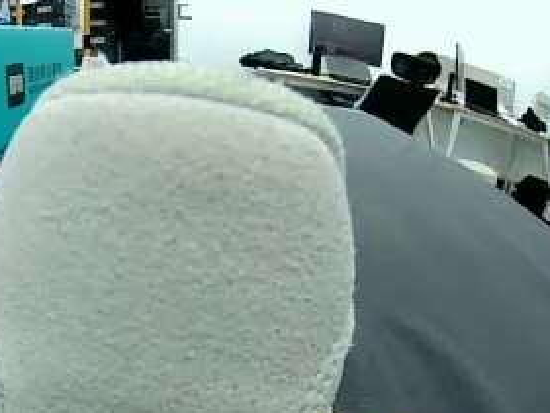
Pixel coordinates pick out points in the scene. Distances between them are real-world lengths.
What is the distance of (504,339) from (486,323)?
0.02 m

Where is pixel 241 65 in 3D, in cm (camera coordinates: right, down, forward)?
(-21.1, -110.2, 311.3)

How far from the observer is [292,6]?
301.7 centimetres

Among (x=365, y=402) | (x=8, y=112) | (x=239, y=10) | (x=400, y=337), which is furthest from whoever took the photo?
(x=239, y=10)

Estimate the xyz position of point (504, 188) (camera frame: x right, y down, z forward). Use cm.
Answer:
(245.0, -25.8, 388.6)

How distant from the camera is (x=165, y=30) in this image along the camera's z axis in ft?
8.37

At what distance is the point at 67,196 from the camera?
0.05 m

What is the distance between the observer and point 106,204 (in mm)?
46

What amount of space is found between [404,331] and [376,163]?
1.172 ft

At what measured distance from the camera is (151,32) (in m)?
2.51

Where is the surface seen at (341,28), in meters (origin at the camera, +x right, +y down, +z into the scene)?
(0.590, -1.382, 3.023)

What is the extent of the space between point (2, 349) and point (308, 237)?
4.4cm

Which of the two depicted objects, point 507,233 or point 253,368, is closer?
point 253,368

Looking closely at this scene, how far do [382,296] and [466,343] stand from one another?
0.193 ft

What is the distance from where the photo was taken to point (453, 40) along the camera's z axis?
328.0 centimetres

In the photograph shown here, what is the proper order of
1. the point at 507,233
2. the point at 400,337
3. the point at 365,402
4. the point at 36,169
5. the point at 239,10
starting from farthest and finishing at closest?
the point at 239,10 > the point at 507,233 > the point at 400,337 > the point at 365,402 > the point at 36,169

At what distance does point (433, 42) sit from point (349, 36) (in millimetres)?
851

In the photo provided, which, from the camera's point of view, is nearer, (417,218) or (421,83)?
(417,218)

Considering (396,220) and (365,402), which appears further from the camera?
(396,220)

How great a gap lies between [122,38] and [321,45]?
1490 millimetres

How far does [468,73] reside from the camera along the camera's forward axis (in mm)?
3159

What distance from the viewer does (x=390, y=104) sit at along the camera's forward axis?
2.31 metres

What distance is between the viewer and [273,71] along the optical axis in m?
2.65
